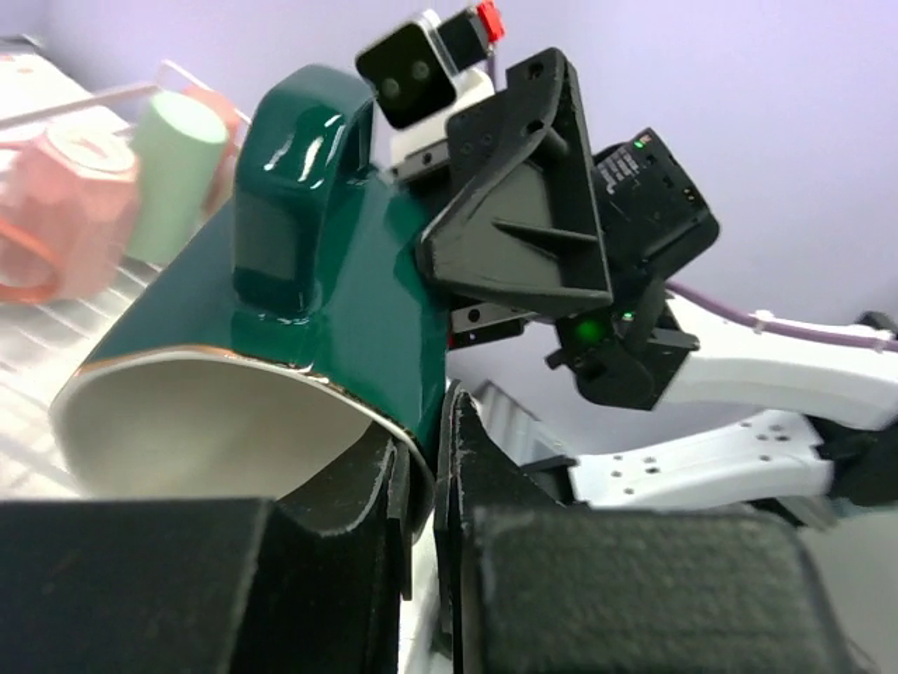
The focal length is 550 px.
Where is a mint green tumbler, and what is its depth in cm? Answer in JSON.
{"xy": [178, 141], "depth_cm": 42.1}
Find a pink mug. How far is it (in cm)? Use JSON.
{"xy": [70, 200], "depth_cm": 35.5}
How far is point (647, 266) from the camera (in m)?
0.292
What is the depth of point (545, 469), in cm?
49.0
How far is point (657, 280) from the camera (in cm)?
30.2
